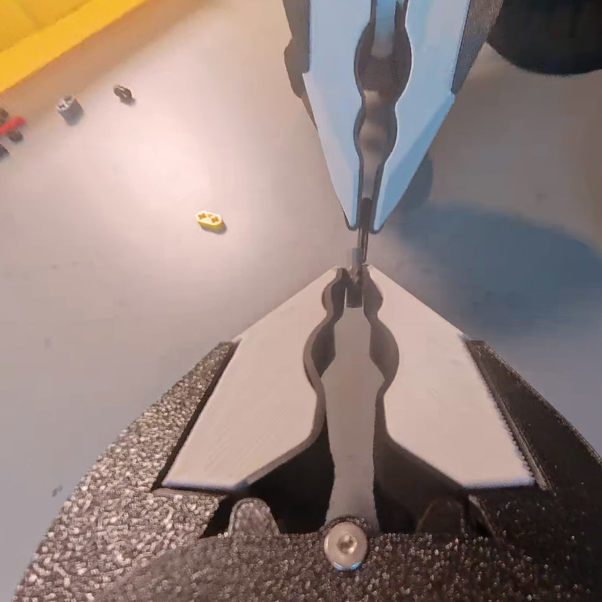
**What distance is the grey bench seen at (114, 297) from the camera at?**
Approximately 21.1 cm

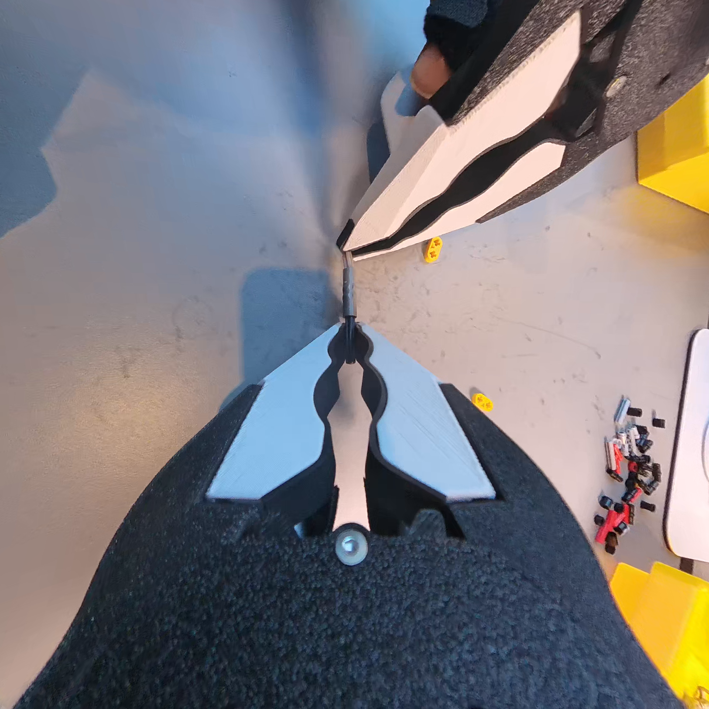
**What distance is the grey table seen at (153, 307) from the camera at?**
Approximately 12.4 cm

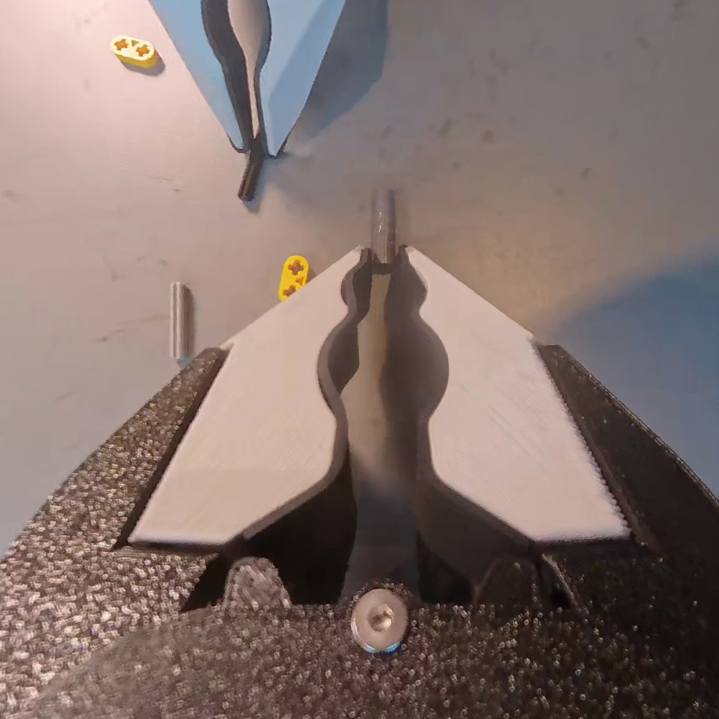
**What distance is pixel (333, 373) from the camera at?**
Approximately 9.7 cm

